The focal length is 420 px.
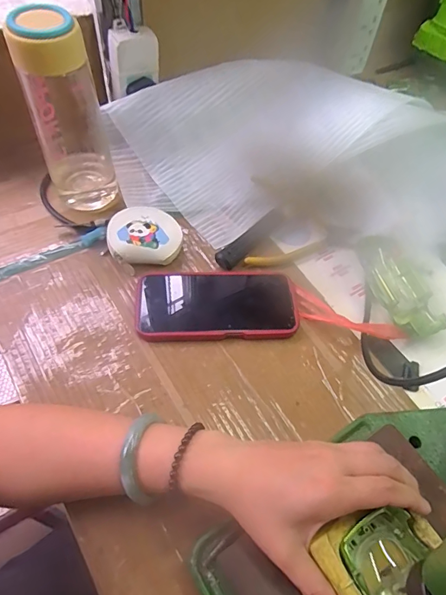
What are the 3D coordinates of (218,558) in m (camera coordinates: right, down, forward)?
(-0.003, 0.187, 0.296)

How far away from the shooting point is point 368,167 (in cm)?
50.4

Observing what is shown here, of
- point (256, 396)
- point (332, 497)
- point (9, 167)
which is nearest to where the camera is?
point (332, 497)

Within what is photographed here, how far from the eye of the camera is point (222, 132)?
0.534 metres

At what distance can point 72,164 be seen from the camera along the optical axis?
0.529m

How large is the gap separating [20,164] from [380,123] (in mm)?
454

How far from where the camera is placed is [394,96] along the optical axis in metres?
0.493

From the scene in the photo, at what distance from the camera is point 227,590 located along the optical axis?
0.943ft

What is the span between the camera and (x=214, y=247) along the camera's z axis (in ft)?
1.664

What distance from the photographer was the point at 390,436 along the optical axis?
1.115 feet

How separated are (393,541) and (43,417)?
26.9 cm

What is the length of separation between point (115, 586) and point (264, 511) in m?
0.141

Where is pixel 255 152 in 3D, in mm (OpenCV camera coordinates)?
(41, -179, 531)

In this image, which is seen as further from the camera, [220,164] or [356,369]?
[220,164]

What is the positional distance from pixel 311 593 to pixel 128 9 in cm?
58.3

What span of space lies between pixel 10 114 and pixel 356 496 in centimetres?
57.4

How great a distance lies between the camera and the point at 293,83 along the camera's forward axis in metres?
0.518

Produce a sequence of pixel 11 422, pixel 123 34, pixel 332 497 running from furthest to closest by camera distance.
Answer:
pixel 123 34 → pixel 11 422 → pixel 332 497

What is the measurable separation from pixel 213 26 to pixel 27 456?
596mm

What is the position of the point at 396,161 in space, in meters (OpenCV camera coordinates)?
(0.207, -0.160, 0.498)

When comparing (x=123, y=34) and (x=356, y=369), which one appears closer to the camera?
(x=356, y=369)

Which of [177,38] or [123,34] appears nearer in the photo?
[123,34]

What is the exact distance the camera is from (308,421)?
39.2 cm
